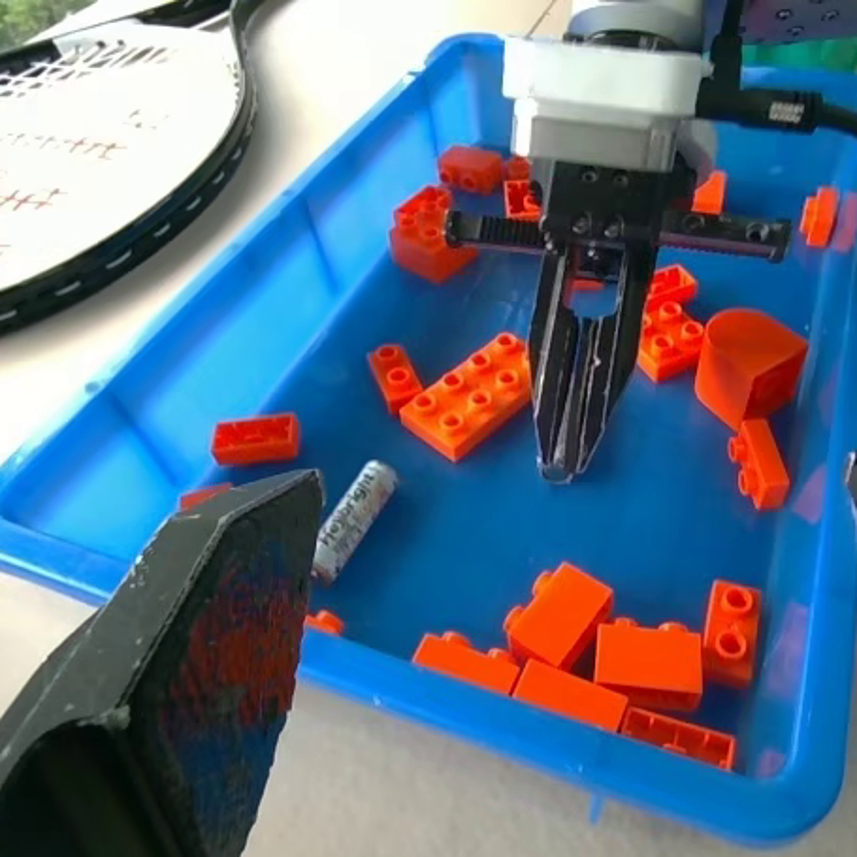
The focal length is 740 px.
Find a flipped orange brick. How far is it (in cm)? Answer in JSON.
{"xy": [550, 688], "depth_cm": 20.2}
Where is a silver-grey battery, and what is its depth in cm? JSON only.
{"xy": [362, 503], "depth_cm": 24.8}
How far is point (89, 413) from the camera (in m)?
0.223
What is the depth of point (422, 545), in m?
0.251
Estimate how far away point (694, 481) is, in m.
0.261
